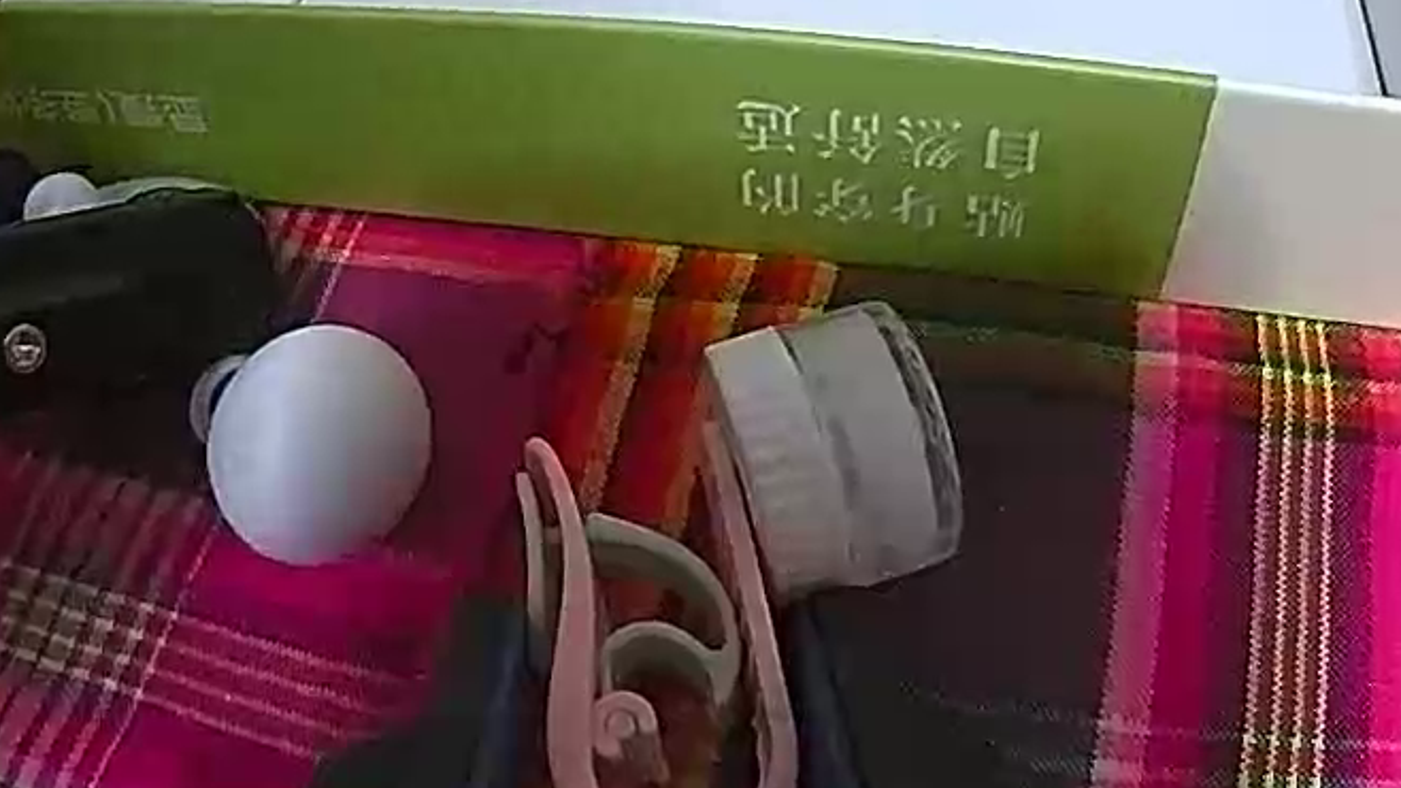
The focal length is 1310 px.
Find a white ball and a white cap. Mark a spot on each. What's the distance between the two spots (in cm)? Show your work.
White ball: at (320, 446), depth ≈ 13.0 cm
White cap: at (837, 452), depth ≈ 11.7 cm
Offset across the image ≈ 5.0 cm
Depth offset = 13.0 − 11.7 = 1.3 cm
Distance = √(offset across the image² + depth offset²) = √(5.0² + 1.3²) = 5.2 cm
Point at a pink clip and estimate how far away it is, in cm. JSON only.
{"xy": [656, 718], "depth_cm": 11.4}
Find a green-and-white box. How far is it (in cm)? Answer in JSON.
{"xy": [933, 165], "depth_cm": 14.1}
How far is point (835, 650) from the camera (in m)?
0.106
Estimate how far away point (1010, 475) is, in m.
0.137
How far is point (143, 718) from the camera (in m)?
0.131
